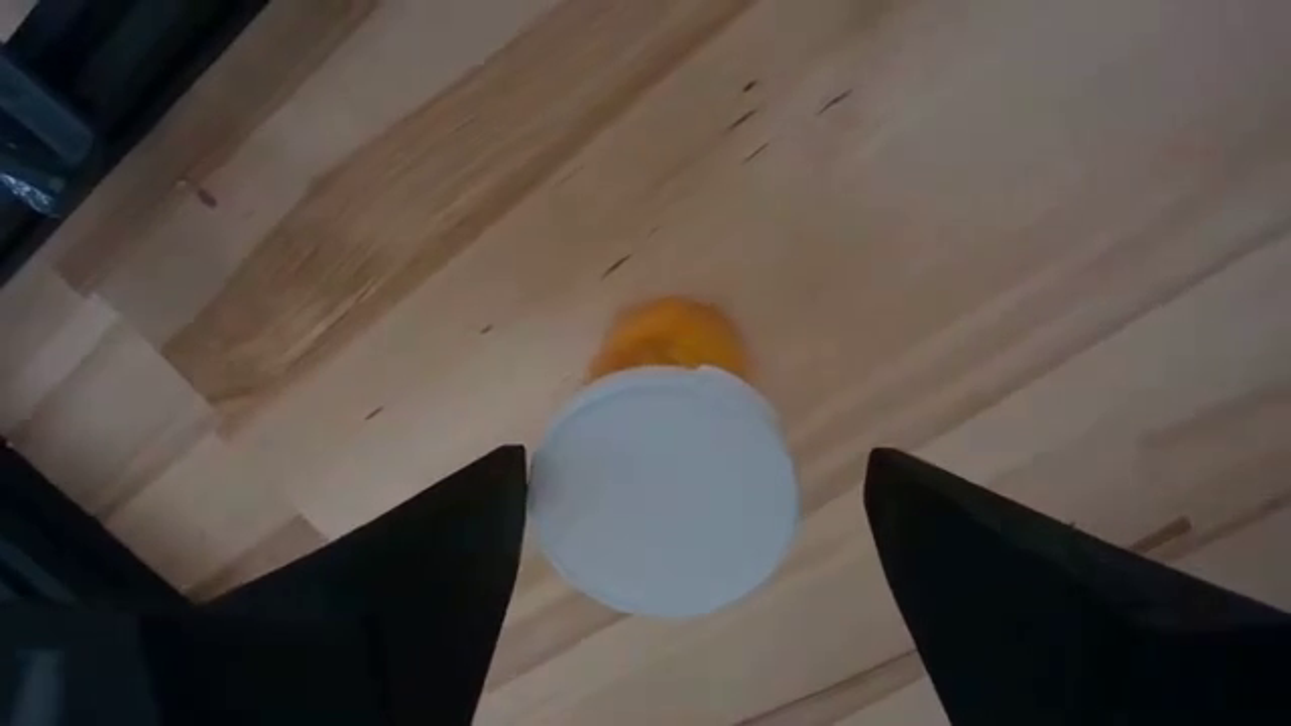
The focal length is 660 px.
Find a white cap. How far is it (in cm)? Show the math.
Pixel: (666, 487)
Opposite edges: (531, 492), (795, 492)
Span in pixels = 795 − 531 = 264 px
Actual span ≈ 4.1 cm
Distance from the camera = focal length × actual span ÷ span in pixels = 660 × 4.1 ÷ 264 = 10.2 cm
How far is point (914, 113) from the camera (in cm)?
14.4
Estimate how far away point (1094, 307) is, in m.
0.16
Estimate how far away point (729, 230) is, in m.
0.15
